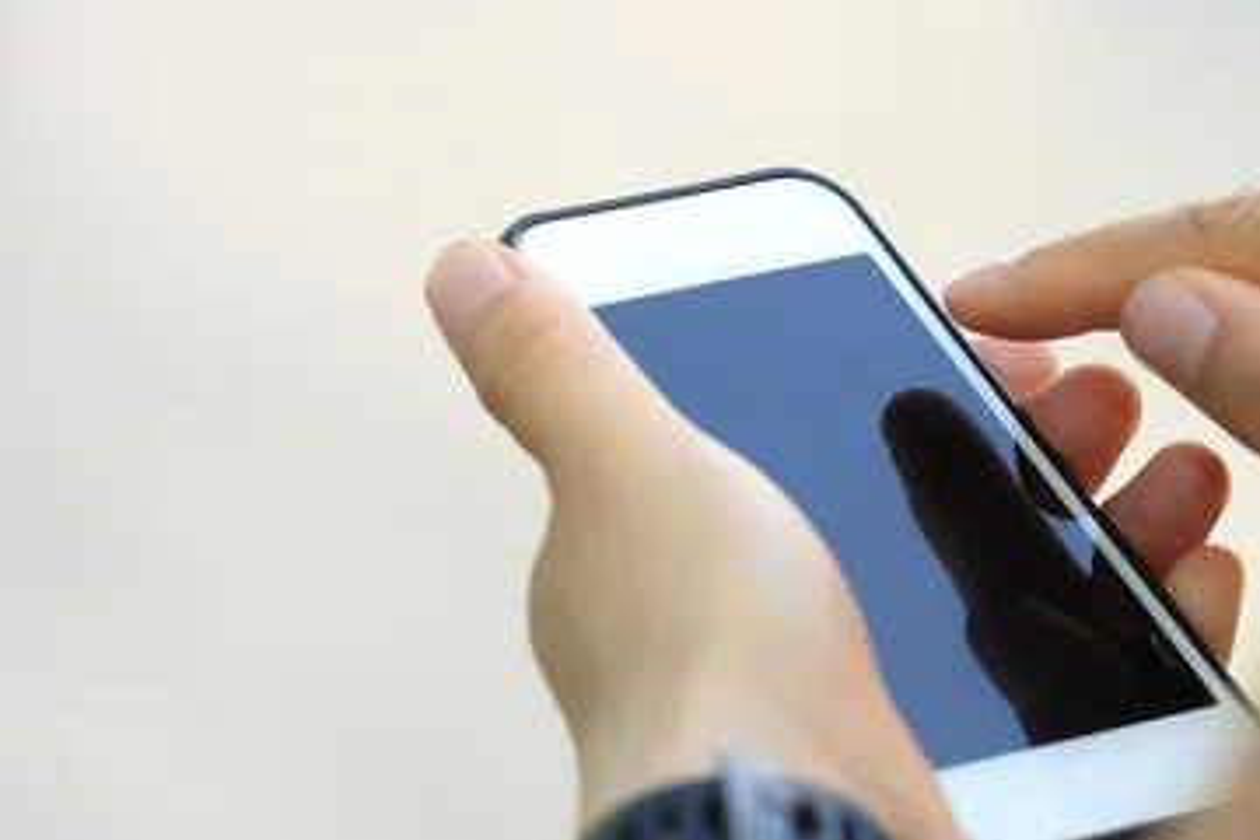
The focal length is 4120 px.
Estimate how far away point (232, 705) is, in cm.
84.1
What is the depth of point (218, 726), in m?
0.84
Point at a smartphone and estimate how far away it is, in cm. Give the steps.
Position in the image: (918, 516)
Endpoints: (659, 194), (1170, 817)
Size in the image = √((1170 − 659)² + (817 − 194)²) = 806 px
Real size ≈ 13.1 cm
Depth = focal length × real size / size in the image = 4120 × 13.1 / 806 = 67.0 cm
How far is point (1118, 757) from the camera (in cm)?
63.8
